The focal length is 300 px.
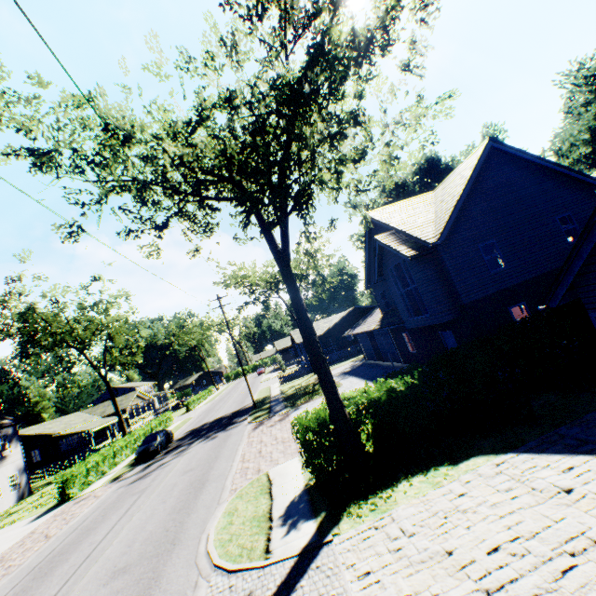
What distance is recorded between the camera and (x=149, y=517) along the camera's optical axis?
12.6 m

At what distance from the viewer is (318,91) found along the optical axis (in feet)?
24.1

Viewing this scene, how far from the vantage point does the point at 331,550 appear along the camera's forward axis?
6.80m

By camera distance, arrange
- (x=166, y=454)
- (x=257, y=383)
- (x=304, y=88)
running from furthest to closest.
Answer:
(x=257, y=383) > (x=166, y=454) > (x=304, y=88)

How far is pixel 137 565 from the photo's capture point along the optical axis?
30.3ft

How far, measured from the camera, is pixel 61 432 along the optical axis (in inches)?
1585

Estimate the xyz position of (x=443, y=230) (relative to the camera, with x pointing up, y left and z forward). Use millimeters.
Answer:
(3388, -7313, 14953)

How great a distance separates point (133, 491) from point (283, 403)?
12226mm

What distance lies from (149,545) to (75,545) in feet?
17.2

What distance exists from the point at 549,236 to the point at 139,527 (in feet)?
78.3

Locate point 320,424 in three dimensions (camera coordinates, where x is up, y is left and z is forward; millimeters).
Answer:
(-4297, -777, 10148)

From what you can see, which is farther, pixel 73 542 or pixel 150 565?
pixel 73 542

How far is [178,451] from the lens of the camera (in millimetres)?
23312

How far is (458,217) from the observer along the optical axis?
15727 millimetres

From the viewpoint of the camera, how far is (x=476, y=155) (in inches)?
653

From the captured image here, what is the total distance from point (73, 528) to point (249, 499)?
36.3 ft

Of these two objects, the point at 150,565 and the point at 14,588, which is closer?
the point at 150,565

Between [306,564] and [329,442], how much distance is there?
11.7ft

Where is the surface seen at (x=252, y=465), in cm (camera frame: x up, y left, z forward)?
(-787, 213, 1402)

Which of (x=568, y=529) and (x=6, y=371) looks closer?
(x=568, y=529)

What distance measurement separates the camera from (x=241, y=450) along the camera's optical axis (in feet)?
56.1

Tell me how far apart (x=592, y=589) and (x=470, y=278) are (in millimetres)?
12939

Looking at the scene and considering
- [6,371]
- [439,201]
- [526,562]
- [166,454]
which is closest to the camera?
[526,562]
